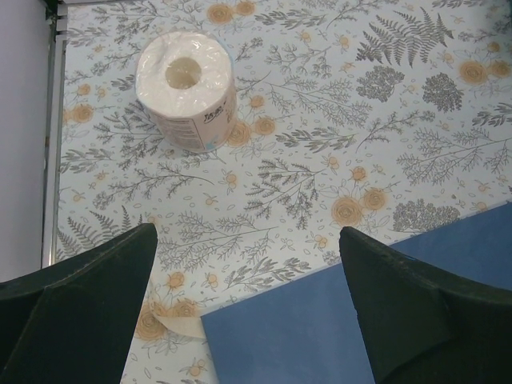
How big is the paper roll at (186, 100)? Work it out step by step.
Physical size ≈ 13.8 cm
Edges: (186, 30), (186, 149)
Size in the image = 149 - 30 = 119 px
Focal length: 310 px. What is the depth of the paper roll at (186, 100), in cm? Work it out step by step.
Depth = focal length · physical size / size in the image = 310 · 13.8 / 119 = 35.9 cm
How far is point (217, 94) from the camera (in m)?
0.330
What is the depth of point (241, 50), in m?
0.466
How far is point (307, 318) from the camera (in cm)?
37.3
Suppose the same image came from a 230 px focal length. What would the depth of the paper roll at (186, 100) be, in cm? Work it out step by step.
Depth = focal length · physical size / size in the image = 230 · 13.8 / 119 = 26.7 cm
